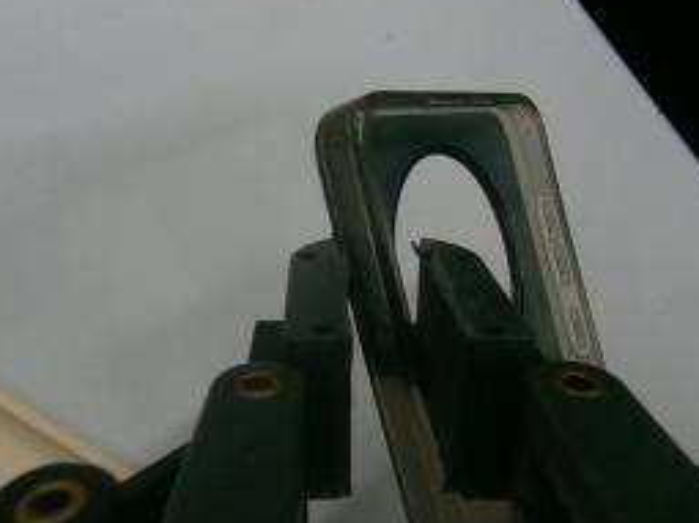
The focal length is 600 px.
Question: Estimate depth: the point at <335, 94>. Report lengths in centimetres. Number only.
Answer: 27.8

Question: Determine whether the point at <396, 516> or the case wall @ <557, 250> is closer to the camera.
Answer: case wall @ <557, 250>

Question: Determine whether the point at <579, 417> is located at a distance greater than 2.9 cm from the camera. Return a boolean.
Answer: true

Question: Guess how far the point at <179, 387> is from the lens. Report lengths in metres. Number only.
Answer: 0.196

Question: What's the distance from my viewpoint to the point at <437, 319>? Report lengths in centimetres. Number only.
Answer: 9.1

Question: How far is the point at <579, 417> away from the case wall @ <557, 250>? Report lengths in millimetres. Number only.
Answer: 75

